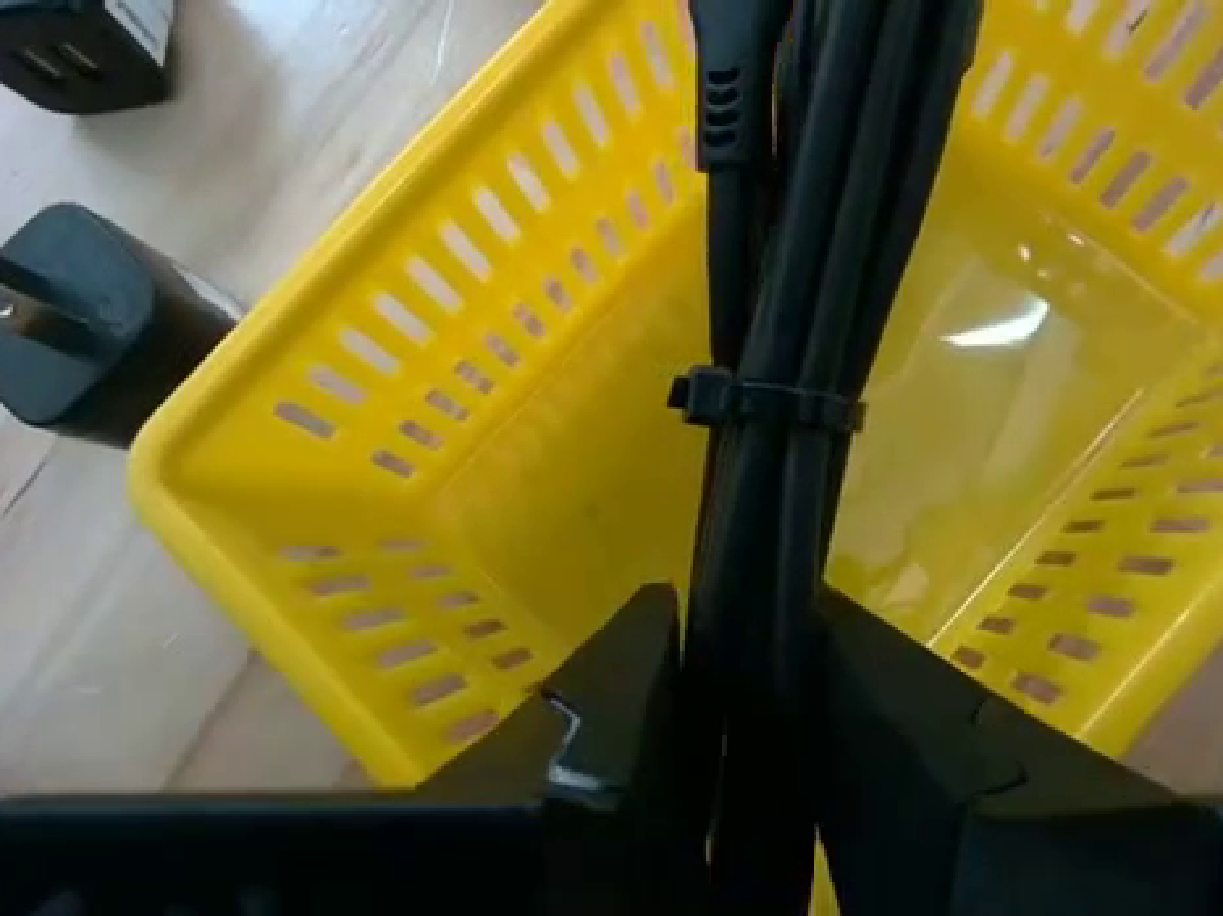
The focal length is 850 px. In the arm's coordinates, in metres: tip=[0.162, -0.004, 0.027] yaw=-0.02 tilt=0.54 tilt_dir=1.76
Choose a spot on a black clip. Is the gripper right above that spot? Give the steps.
Black clip: pixel (715, 397)
Where the gripper would land: (750, 628)
Gap right in the image ≈ -0.002 m
Gap up in the image ≈ 0.023 m
Image right, in the arm's axes = (cos(yaw), sin(yaw)) = (cos(-0.02), sin(-0.02)) = (1.000, -0.020)
Image up, in the arm's axes = (-sin(yaw), cos(yaw)) = (0.020, 1.000)
Move = gap right · image right + gap up · image up = -0.002 · (1.000, -0.020) + 0.023 · (0.020, 1.000) = (-0.002, 0.023) m
New position = tip + move = (0.162, -0.004) + (-0.002, 0.023) = (0.160, 0.019) m
Length of the move = √((-0.002)² + 0.023²) = 0.023 m
Lined up (within 0.02 m)? 0.023 ≥ 0.02, so no
